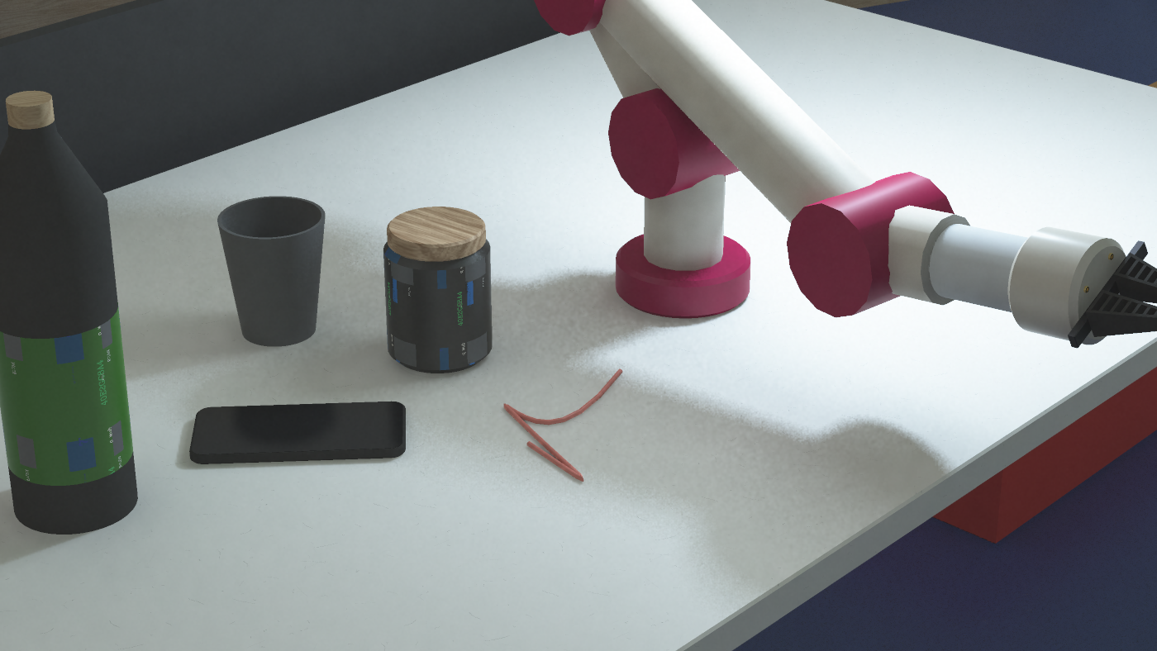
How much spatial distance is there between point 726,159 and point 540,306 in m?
0.206

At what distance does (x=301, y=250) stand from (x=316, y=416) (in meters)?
0.157

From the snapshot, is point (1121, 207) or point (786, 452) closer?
point (786, 452)

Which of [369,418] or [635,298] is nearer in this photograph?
[369,418]

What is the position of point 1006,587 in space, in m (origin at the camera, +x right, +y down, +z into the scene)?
(0.603, 0.370, 3.124)

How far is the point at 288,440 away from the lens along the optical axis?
1670mm

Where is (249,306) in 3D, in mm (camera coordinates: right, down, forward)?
(-269, -15, 1812)

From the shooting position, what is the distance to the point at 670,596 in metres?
1.495

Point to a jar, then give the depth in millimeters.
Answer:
[438, 289], 1746 millimeters

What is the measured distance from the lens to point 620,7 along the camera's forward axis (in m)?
1.822

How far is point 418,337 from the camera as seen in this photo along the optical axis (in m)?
1.767

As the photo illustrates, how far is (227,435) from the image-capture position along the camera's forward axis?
5.502 feet

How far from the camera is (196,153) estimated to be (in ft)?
7.379

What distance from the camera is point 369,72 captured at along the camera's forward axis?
239.5cm

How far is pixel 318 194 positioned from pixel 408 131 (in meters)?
0.180

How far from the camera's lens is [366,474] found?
1.641m

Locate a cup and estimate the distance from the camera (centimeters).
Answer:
(274, 266), 178.6 centimeters

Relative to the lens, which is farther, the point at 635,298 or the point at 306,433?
the point at 635,298

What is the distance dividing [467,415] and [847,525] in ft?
1.054
